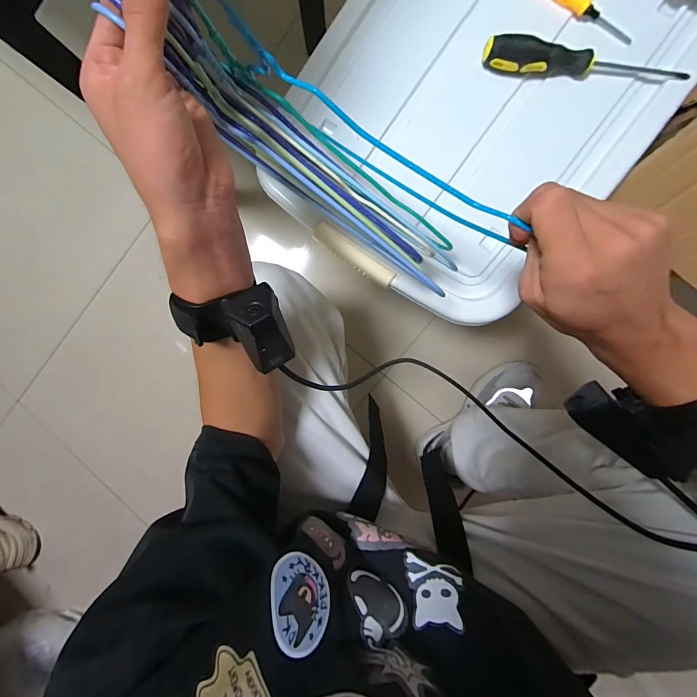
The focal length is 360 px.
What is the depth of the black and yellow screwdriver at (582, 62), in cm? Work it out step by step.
Edges: (482, 65), (688, 74)
Physical size parallel to the image plane ≈ 21.9 cm
Size in pixels = √((688 − 482)² + (74 − 65)²) = 206 px
Distance from the camera = focal length × physical size ÷ size in pixels = 360 × 21.9 ÷ 206 = 38.3 cm
